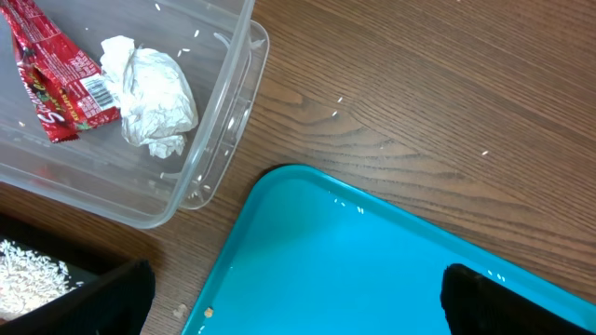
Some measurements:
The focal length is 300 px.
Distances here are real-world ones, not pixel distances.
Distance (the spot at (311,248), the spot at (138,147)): 0.197 metres.
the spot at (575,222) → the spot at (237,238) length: 0.361 metres.
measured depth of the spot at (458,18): 0.308 metres.
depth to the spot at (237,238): 0.301 metres.
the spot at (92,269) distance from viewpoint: 0.290 metres.
